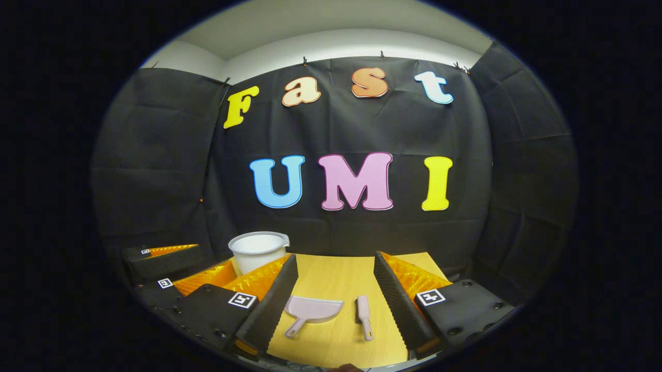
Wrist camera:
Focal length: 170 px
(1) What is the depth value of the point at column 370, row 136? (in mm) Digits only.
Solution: 517
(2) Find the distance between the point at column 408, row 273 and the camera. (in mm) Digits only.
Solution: 100
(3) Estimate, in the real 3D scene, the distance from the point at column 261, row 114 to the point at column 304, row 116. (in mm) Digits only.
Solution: 200
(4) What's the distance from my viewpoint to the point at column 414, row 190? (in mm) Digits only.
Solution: 521
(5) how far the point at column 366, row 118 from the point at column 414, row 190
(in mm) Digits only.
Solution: 325
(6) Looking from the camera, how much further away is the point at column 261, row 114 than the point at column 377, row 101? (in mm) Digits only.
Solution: 83
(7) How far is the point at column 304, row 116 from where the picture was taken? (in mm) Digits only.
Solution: 541
